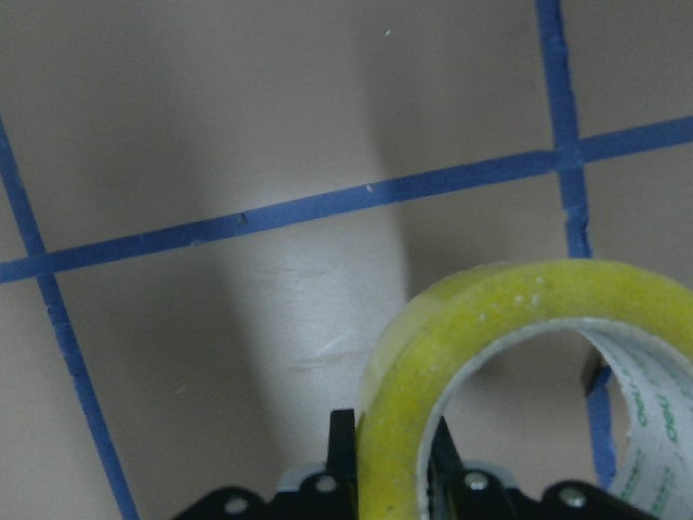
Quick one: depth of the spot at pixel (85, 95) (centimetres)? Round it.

22 cm

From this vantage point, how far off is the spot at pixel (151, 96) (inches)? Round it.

8 in

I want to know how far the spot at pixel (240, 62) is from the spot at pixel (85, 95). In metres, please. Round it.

0.07 m

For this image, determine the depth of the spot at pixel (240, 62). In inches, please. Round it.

8 in

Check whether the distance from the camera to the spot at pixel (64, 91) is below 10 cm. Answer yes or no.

no

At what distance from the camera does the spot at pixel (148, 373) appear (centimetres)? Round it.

25 cm

